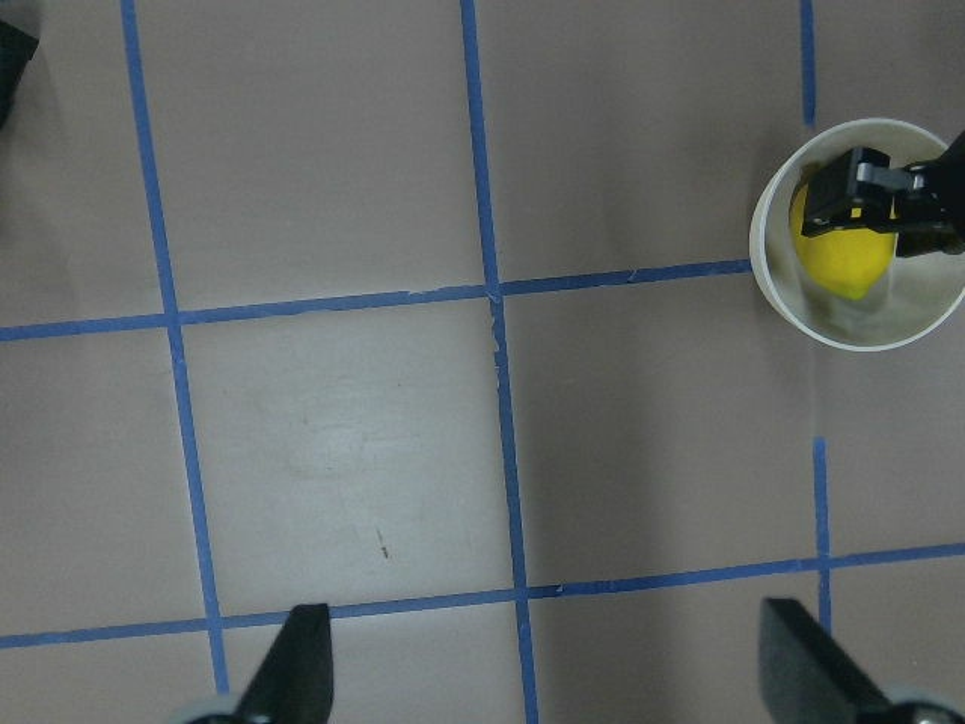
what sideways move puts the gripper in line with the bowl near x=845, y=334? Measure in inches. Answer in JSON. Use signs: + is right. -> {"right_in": 9.2}
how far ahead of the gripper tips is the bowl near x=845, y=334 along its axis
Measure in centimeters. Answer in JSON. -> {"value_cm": 33.5}
